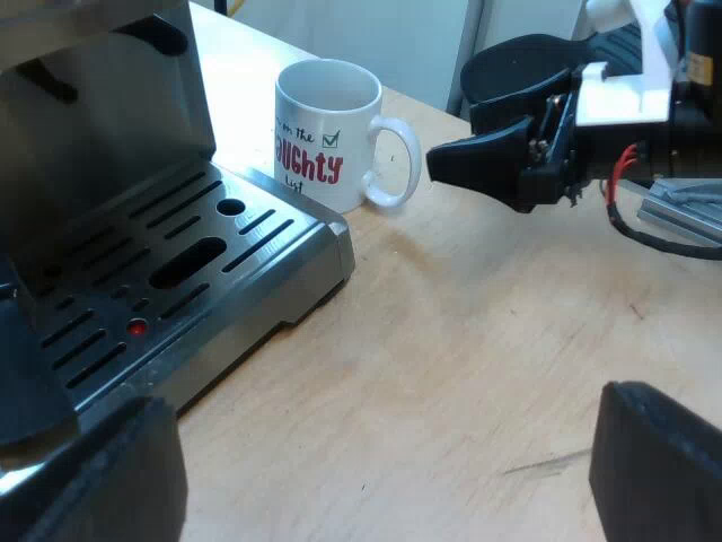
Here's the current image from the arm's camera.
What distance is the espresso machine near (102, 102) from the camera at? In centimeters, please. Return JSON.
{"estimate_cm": 39.8}
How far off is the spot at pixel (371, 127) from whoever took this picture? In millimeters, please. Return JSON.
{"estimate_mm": 502}
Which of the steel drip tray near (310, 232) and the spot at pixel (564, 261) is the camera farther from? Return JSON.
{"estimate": "spot at pixel (564, 261)"}
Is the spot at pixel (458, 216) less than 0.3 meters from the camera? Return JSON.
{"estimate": false}
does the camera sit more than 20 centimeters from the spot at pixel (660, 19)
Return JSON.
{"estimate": true}
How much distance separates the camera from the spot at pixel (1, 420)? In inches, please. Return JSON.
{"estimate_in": 6.6}
